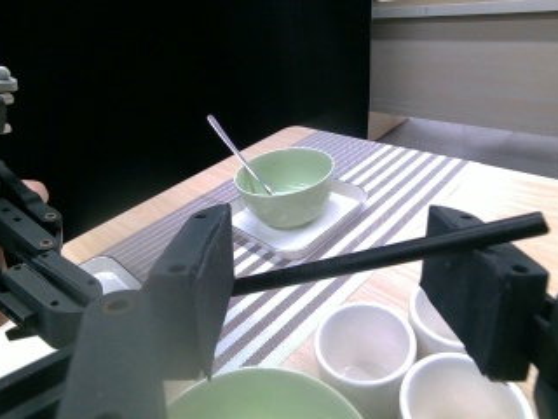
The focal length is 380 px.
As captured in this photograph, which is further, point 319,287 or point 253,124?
point 253,124

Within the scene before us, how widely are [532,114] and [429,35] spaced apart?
0.519 meters

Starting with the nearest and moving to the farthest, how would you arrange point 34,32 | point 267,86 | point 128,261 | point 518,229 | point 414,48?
point 518,229, point 128,261, point 34,32, point 267,86, point 414,48

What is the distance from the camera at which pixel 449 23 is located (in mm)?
1467

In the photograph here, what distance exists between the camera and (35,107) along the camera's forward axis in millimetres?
759

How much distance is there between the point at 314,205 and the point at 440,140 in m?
1.759

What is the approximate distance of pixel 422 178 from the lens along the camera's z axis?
50.8 centimetres

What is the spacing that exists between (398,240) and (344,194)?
11.3 cm

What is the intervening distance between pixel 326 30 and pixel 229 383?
4.034 ft

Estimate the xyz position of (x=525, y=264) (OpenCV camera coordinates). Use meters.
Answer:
(0.047, 0.010, 0.069)

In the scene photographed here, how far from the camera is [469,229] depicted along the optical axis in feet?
0.255

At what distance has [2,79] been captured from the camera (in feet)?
0.599

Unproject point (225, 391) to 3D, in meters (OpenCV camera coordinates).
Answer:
(-0.030, 0.104, 0.217)

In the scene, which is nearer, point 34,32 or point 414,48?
point 34,32

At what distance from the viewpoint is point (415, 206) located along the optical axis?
457mm

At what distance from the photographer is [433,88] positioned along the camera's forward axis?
1.646 metres

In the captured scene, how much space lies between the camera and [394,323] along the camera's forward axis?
0.806 feet
